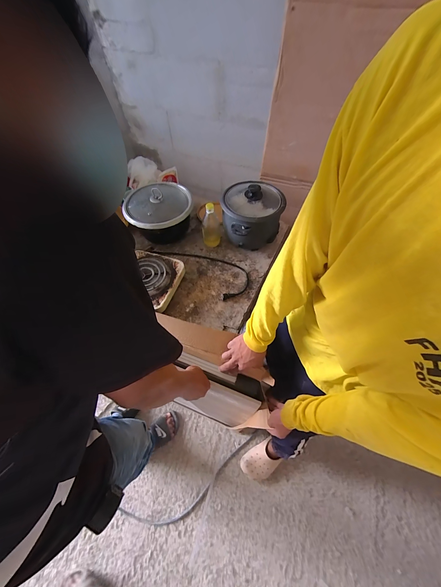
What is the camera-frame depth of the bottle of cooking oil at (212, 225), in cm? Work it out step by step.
Opposite edges: (210, 202), (211, 247)
Real size parallel to the image plane ≈ 15.8 cm
Size in the image = √((211 − 210)² + (247 − 202)²) = 45 px
Focal length ≈ 230 px
Depth = focal length × real size / size in the image = 230 × 15.8 / 45 = 80.8 cm
